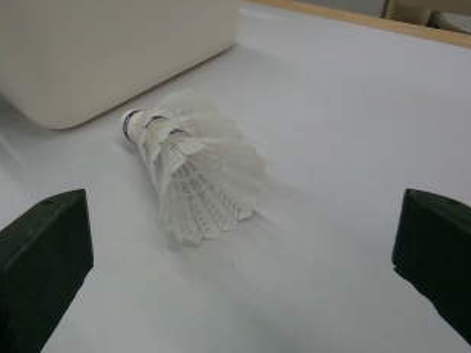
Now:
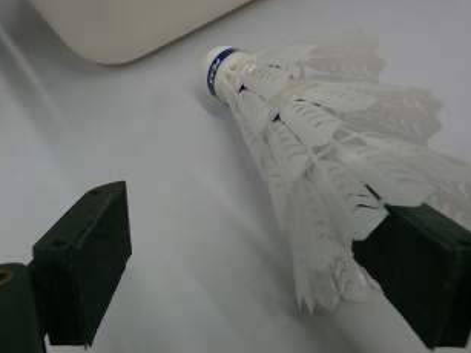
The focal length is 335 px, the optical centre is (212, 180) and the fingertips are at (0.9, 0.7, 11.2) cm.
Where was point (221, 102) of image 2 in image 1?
[133, 143]
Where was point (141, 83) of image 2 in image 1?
[83, 139]
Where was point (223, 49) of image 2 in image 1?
[131, 111]
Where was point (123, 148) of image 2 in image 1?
[69, 178]
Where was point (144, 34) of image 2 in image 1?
[84, 107]
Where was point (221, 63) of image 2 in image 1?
[130, 119]
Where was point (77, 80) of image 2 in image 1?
[36, 141]
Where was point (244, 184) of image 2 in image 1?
[149, 188]
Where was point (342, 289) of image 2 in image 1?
[203, 232]
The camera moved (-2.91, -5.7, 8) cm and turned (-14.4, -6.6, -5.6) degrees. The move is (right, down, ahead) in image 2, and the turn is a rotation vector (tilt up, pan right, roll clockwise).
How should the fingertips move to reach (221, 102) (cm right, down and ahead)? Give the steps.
Match in image 1: (133, 143)
Lens distortion: small
With the camera's turn undone = (133, 143) rotated by (14.4, 6.6, 5.6) degrees = (178, 49)
Shift in y = 49 - 102 = -53 px
Pixels from centre = 49 - 180 = -131 px
Depth = (focal length * move down - pixels from centre * move ahead) / shift = (335 * (-5.7) - (-131) * 8) / (-53) = (-1909.5 - (-1048)) / (-53) = -861.5 / (-53) = 16.3 cm
Right of the camera = (x - centre x) * depth / focal length = (221 - 212) * 16.3 / 335 = 0.4 cm
Down from the camera = (y - centre y) * depth / focal length = (102 - 180) * 16.3 / 335 = -3.8 cm
Offset = (right, down, depth) - fingertips = (0.4, -3.8, 16.3) - (0.9, 0.7, 11.2) = (-0.5, -4.5, 5.1) cm
Between the fingers? no
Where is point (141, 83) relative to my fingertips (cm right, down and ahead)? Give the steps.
Match in image 1: (83, 139)
Lens distortion: small
With the camera's turn undone = (83, 139) rotated by (14.4, 6.6, 5.6) degrees = (127, 41)
Shift in y = 41 - 83 = -42 px
Pixels from centre = 41 - 180 = -139 px
Depth = (focal length * move down - pixels from centre * move ahead) / shift = (335 * (-5.7) - (-139) * 8) / (-42) = (-1909.5 - (-1112)) / (-42) = -797.5 / (-42) = 19.0 cm
Right of the camera = (x - centre x) * depth / focal length = (141 - 212) * 19.0 / 335 = -4.0 cm
Down from the camera = (y - centre y) * depth / focal length = (83 - 180) * 19.0 / 335 = -5.5 cm
Offset = (right, down, depth) - fingertips = (-4.0, -5.5, 19.0) - (0.9, 0.7, 11.2) = (-4.9, -6.2, 7.8) cm
Between the fingers? no
